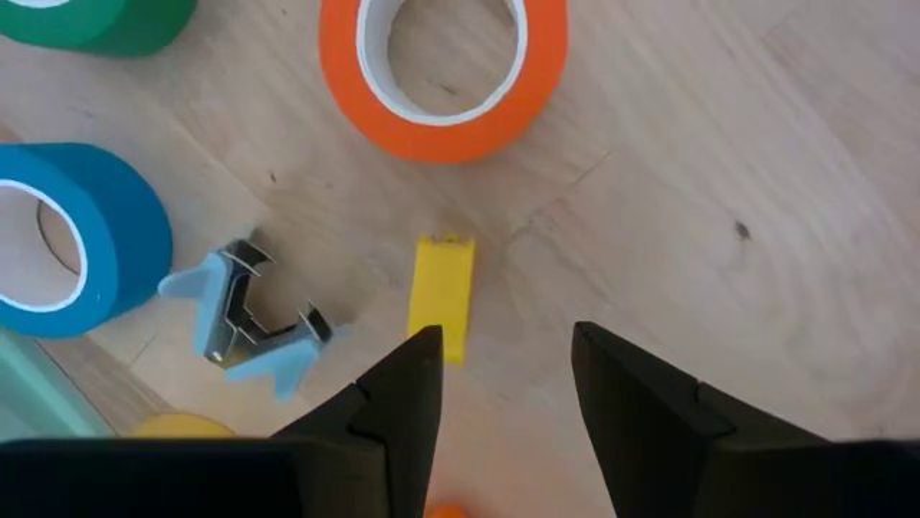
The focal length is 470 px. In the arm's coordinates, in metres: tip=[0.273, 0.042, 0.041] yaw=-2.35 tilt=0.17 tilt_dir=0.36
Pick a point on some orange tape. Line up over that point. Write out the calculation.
Orange tape: at (443, 65)
Where the gripper would land: (515, 273)
Error right in the image: about -0.024 m
Error up in the image: about 0.066 m
Image right, in the arm's axes = (cos(yaw), sin(yaw)) = (cos(-2.35), sin(-2.35)) = (-0.703, -0.711)
Image up, in the arm's axes = (-sin(yaw), cos(yaw)) = (0.711, -0.703)
Move = error right * image right + error up * image up = -0.024 * (-0.703, -0.711) + 0.066 * (0.711, -0.703) = (0.064, -0.029) m
Goal = tip + move = (0.273, 0.042) + (0.064, -0.029) = (0.337, 0.013) m
Distance to move = sqrt(0.064^2 + (-0.029)^2) = 0.070 m
Lined up before the move (within 0.02 m)? 0.070 >= 0.02, so no
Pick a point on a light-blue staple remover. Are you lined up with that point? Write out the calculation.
Light-blue staple remover: at (212, 300)
Where the gripper would land: (515, 273)
Error right in the image: about -0.093 m
Error up in the image: about -0.004 m
Image right, in the arm's axes = (cos(yaw), sin(yaw)) = (cos(-2.35), sin(-2.35)) = (-0.703, -0.711)
Image up, in the arm's axes = (-sin(yaw), cos(yaw)) = (0.711, -0.703)
Move = error right * image right + error up * image up = -0.093 * (-0.703, -0.711) + (-0.004) * (0.711, -0.703) = (0.063, 0.069) m
Goal = tip + move = (0.273, 0.042) + (0.063, 0.069) = (0.336, 0.111) m
Distance to move = sqrt(0.063^2 + 0.069^2) = 0.093 m
Lined up (within 0.02 m)? 0.093 >= 0.02, so no
